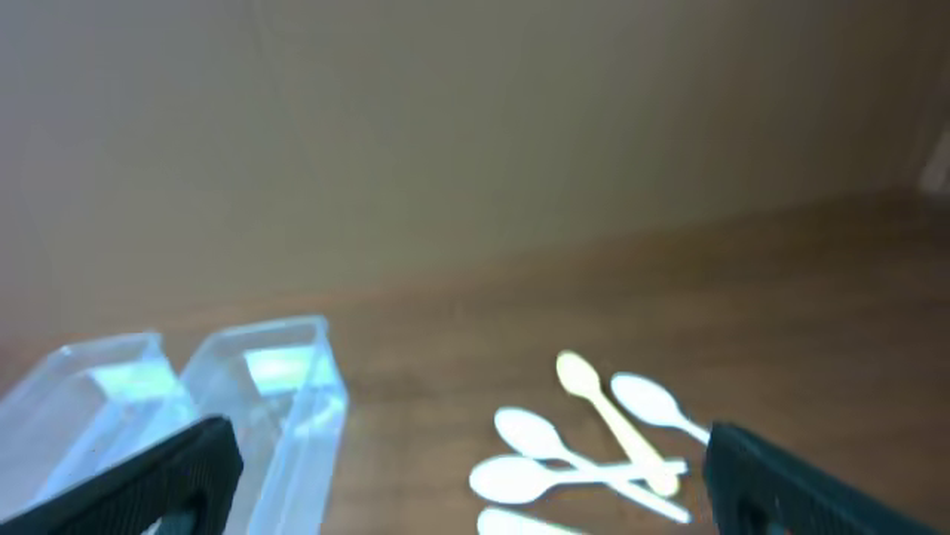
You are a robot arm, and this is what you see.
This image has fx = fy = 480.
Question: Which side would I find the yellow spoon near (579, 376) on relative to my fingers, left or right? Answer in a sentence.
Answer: To reach the yellow spoon near (579, 376), the hand has to go right.

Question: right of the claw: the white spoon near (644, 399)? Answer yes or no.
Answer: yes

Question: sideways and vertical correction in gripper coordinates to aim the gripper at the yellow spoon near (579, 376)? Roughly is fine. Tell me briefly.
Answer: You'd move 11 cm right and 23 cm down.

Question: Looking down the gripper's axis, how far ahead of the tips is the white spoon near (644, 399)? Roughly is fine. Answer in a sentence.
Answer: To be level with the white spoon near (644, 399), the gripper must still advance 28 cm.

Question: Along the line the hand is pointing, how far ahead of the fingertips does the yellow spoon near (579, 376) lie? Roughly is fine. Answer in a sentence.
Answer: To be level with the yellow spoon near (579, 376), the gripper must still advance 32 cm.

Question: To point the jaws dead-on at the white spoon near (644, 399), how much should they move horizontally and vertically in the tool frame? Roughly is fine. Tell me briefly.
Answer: Shift 16 cm right and 22 cm down.

